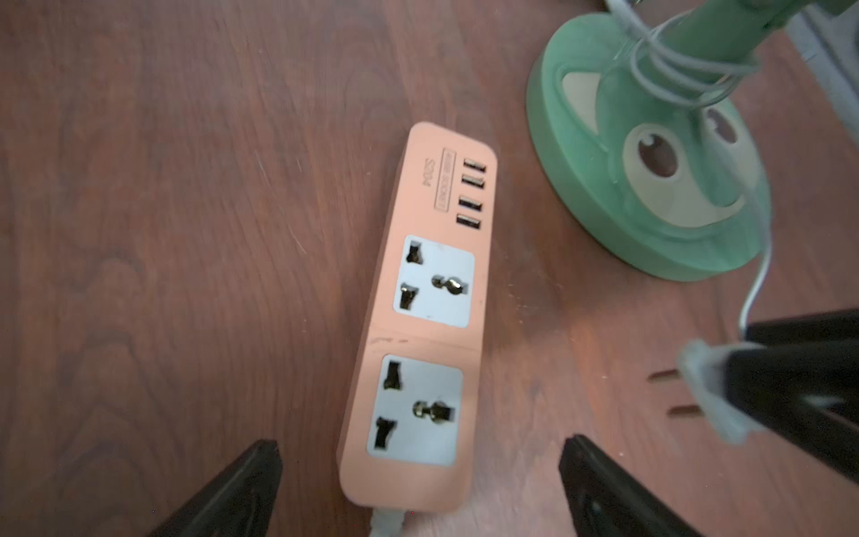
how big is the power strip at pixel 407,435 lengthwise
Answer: That's around 153 millimeters.
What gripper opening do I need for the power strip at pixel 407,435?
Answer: It measures about 49 millimeters.
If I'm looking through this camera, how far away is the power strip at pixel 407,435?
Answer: Depth: 108 millimeters.
